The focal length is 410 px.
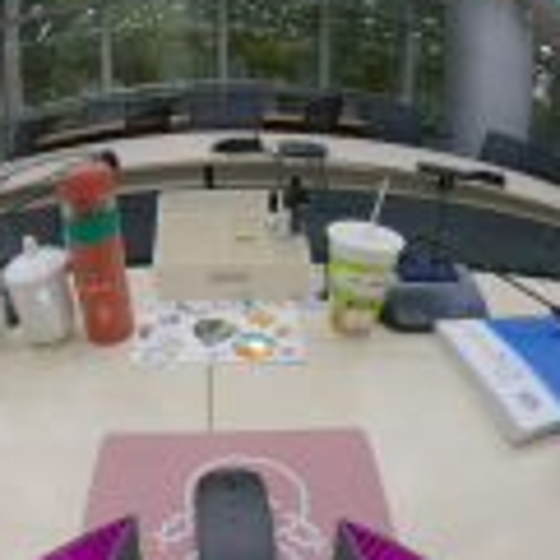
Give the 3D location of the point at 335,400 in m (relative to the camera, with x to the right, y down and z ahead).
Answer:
(0.061, 0.126, 0.417)

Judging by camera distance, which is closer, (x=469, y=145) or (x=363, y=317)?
(x=363, y=317)

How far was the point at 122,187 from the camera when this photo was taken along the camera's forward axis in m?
1.51

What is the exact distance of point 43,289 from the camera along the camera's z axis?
42.2 centimetres

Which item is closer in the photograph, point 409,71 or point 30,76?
point 30,76

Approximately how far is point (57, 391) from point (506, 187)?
2.08 meters

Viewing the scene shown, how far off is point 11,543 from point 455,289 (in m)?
0.65

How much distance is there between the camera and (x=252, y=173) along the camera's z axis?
158.1cm

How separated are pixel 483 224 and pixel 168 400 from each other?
3.12m

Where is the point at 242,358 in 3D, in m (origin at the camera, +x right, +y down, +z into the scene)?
(-0.043, 0.091, 0.467)

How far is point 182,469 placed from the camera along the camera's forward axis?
0.32m

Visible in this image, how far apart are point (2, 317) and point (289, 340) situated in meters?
0.39

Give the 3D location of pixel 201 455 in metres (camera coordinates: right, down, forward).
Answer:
(-0.070, 0.157, 0.336)

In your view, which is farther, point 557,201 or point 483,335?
point 557,201

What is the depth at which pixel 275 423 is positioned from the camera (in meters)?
0.38

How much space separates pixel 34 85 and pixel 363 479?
17.274 ft

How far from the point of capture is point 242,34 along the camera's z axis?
4.29m

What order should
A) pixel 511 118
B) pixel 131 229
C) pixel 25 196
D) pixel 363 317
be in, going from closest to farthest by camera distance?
pixel 363 317 < pixel 25 196 < pixel 131 229 < pixel 511 118

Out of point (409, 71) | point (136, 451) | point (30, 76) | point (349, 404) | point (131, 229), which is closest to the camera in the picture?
point (136, 451)

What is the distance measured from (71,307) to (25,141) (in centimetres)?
417.4

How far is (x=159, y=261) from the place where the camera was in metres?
0.56

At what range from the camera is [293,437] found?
36.4 cm

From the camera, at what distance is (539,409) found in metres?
0.38
